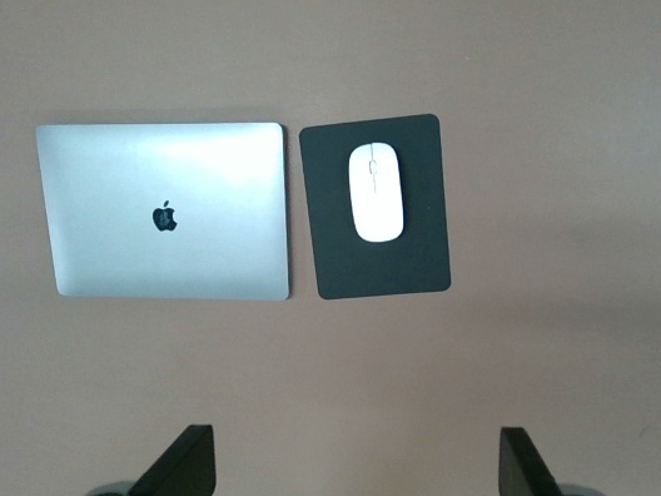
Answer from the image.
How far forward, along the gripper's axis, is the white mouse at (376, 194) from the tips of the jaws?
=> 40.9 cm
